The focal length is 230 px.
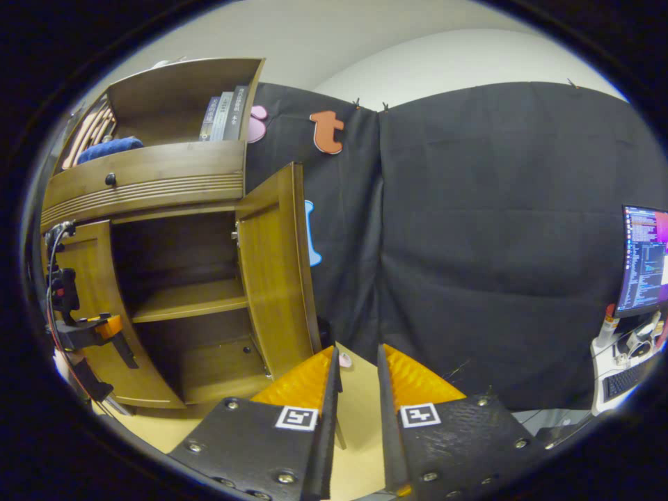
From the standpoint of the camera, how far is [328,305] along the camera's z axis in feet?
3.134

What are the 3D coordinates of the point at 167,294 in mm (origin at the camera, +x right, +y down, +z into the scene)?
(-457, 129, 470)

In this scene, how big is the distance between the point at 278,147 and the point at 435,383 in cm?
95.5

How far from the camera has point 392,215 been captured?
41.26 inches

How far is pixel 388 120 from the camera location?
1.043m

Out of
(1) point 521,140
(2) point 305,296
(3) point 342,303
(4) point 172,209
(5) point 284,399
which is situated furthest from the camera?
(3) point 342,303

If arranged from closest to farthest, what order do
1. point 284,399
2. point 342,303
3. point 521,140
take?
point 284,399 → point 521,140 → point 342,303

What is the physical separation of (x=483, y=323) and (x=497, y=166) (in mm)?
703

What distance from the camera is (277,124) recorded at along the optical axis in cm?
79.8

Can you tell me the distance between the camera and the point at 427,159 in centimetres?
87.6

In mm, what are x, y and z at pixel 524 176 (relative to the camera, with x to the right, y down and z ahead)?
(680, -318, 545)

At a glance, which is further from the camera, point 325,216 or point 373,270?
point 373,270

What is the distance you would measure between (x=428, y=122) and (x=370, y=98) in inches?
22.76

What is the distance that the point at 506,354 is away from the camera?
1.906 ft

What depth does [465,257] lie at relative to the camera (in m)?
0.757

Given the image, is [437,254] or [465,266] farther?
[437,254]

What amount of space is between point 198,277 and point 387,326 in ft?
3.087

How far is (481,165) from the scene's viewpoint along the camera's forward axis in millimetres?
679

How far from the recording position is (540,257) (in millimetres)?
518

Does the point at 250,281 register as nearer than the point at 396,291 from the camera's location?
Yes

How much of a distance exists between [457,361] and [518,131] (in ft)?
3.728

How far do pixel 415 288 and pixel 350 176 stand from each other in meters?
0.662

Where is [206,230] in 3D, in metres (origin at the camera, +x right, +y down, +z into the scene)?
(-0.406, -0.073, 0.621)
